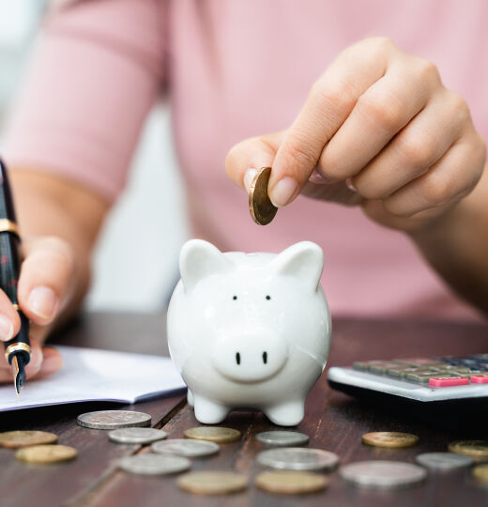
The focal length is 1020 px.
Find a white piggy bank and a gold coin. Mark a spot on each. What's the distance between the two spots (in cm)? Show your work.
White piggy bank: at (250, 330), depth: about 40.1 cm
Gold coin: at (291, 482), depth: about 33.6 cm
Gap across the image: about 4.7 cm
Depth gap = 40.1 - 33.6 = 6.5 cm
Total distance = sqrt(gap across the image^2 + depth gap^2) = sqrt(4.7^2 + 6.5^2) = 8.0 cm
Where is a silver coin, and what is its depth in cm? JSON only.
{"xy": [382, 474], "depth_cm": 34.2}
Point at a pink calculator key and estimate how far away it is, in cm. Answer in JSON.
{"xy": [449, 381], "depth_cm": 40.7}
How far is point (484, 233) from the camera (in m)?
0.602
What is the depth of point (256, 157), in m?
0.460
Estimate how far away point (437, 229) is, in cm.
59.5
